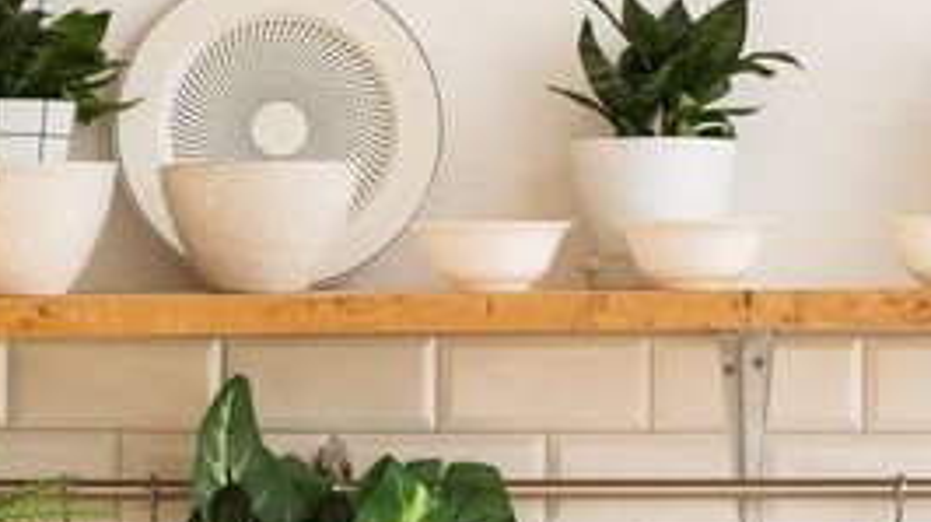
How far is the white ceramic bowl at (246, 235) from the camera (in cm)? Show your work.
Endpoints: (162, 194), (356, 194)
Actual span ≈ 16.5 cm
Span in pixels = 356 - 162 = 194 px
Focal length ≈ 3320 px
Depth = focal length · actual span / span in pixels = 3320 · 16.5 / 194 = 282.4 cm
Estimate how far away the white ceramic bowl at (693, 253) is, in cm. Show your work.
Endpoints: (626, 250), (763, 248)
Actual span ≈ 11.7 cm
Span in pixels = √((763 - 626)² + (250 - 248)²) = 137 px
Depth = focal length · actual span / span in pixels = 3320 · 11.7 / 137 = 283.5 cm
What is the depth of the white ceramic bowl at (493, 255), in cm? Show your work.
Endpoints: (415, 235), (567, 235)
Actual span ≈ 12.9 cm
Span in pixels = 567 - 415 = 152 px
Depth = focal length · actual span / span in pixels = 3320 · 12.9 / 152 = 281.8 cm
